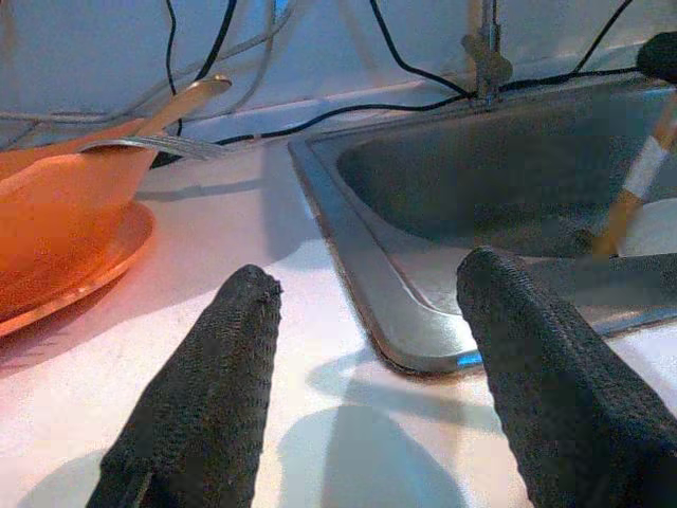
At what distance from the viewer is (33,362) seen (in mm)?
174

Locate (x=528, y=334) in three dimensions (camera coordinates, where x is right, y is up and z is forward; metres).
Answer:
(0.032, -0.013, 0.072)

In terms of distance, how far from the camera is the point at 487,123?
498 millimetres

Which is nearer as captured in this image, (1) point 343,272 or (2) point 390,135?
(1) point 343,272

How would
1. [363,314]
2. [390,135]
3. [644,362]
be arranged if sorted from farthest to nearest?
1. [390,135]
2. [363,314]
3. [644,362]

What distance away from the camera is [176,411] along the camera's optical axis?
0.061 metres

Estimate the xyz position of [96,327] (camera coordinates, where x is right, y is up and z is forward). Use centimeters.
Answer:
(-11.0, -3.2, 19.1)

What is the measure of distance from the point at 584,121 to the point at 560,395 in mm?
550

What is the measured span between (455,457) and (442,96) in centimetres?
52.2

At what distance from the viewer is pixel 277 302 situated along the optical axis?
10.7 cm

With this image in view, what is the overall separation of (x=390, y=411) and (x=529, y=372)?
0.222ft

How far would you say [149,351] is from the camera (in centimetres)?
17.2

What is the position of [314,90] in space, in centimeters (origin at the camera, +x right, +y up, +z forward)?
(-3.3, 21.0, 53.3)

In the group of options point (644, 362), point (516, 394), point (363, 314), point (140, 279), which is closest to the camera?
point (516, 394)

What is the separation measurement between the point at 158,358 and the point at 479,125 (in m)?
0.450

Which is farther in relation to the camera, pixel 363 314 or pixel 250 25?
pixel 250 25

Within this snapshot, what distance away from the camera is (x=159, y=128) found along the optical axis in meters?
0.183

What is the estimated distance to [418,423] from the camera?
0.411ft

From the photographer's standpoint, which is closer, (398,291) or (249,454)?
(249,454)

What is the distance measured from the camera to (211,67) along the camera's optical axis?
0.472 metres

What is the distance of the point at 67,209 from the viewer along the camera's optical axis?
0.173m

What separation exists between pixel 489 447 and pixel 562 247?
0.465 m

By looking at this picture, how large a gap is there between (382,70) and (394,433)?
0.500m
